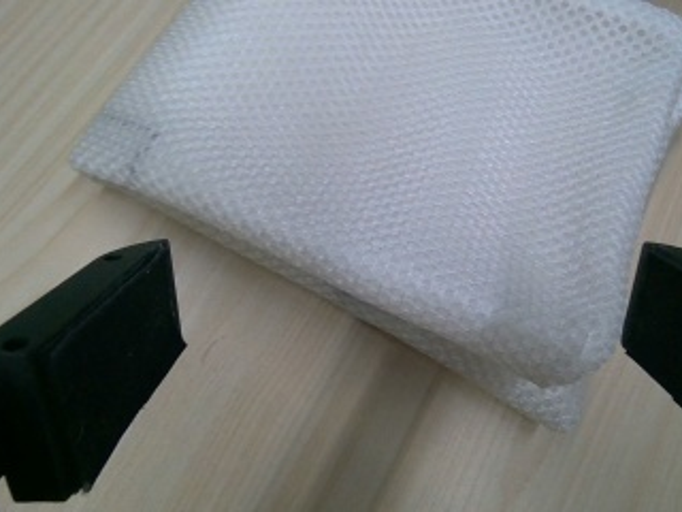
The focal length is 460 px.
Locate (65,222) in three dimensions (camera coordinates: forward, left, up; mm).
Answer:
(178, 102, 12)

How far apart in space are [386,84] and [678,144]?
13.7 centimetres

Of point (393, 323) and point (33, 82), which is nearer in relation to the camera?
point (393, 323)

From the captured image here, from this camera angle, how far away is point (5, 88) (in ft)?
0.64

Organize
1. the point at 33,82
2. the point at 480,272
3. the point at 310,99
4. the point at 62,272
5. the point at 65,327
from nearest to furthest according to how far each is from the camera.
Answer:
the point at 65,327 → the point at 480,272 → the point at 310,99 → the point at 62,272 → the point at 33,82

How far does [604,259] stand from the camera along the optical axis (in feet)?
0.43

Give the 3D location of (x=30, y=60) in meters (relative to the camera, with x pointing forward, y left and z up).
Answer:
(0.198, 0.128, 0.081)

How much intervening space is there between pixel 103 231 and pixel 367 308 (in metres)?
0.10

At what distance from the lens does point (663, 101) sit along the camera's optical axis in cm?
15.1

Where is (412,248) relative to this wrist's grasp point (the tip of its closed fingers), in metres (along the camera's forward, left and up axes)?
(0.023, -0.004, 0.004)

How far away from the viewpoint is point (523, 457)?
15.5cm

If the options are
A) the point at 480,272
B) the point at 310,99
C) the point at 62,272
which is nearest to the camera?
the point at 480,272

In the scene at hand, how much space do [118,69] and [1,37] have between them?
0.167 feet

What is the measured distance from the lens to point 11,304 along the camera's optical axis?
6.65 inches

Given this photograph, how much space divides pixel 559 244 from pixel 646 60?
80mm

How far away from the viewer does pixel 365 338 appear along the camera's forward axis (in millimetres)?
166

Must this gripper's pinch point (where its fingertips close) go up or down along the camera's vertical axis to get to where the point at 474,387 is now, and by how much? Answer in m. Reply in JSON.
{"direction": "down", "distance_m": 0.045}

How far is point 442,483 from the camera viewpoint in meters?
0.15

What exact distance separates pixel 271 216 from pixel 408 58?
0.07 meters

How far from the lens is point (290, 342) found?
166 millimetres

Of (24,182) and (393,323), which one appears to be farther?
(24,182)

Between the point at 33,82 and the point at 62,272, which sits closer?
the point at 62,272

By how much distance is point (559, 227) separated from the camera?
0.446 ft

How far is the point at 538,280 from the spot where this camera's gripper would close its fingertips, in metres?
0.04

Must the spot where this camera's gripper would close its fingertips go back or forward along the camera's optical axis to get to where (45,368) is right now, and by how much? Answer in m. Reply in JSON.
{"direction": "back", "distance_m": 0.051}

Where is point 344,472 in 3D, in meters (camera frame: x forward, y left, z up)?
(0.154, -0.001, -0.072)
